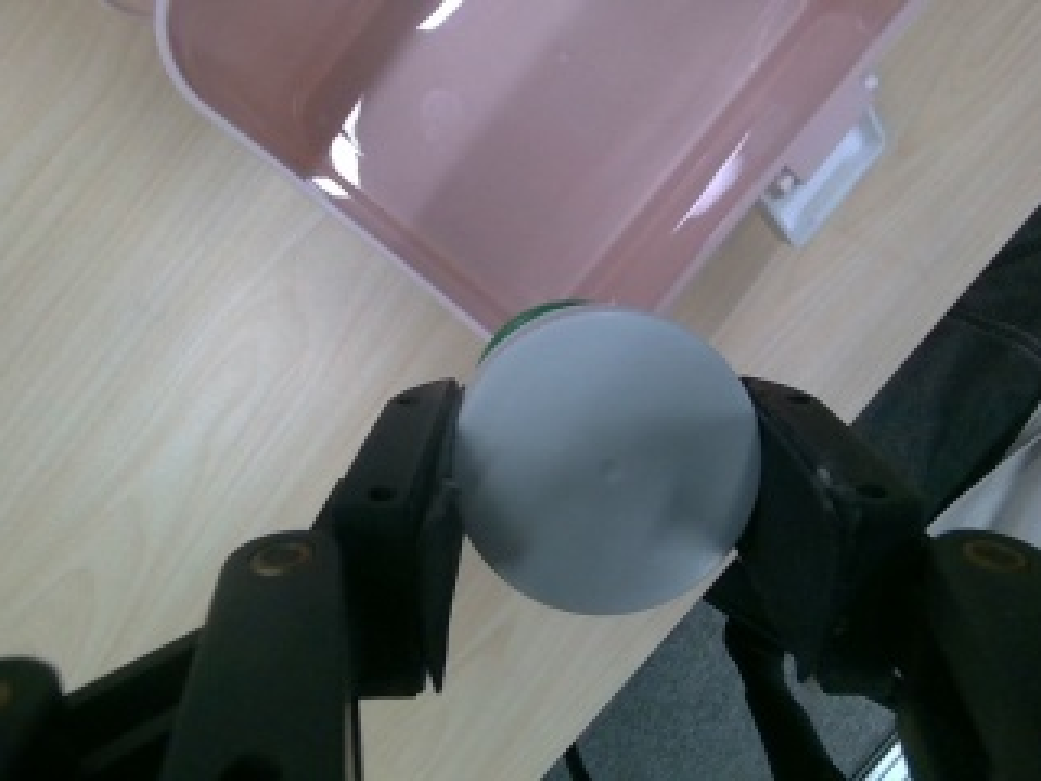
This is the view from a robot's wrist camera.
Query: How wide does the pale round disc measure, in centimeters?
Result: 3.8 centimeters
